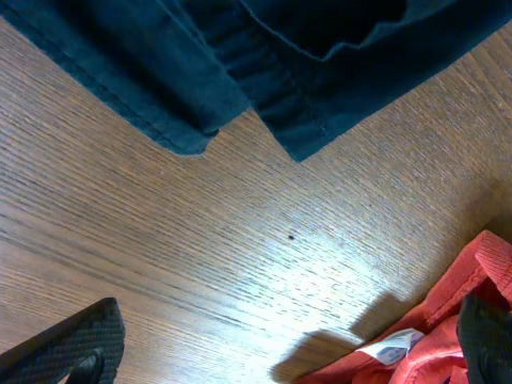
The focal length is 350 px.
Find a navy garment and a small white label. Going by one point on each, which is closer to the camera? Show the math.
Navy garment: at (184, 60), depth: about 9.0 cm
Small white label: at (390, 350), depth: about 20.3 cm
Comparison: 9.0 < 20.3
Closer: navy garment
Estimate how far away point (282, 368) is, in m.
0.21
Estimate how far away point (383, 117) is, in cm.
13.9
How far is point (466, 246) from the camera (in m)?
0.18
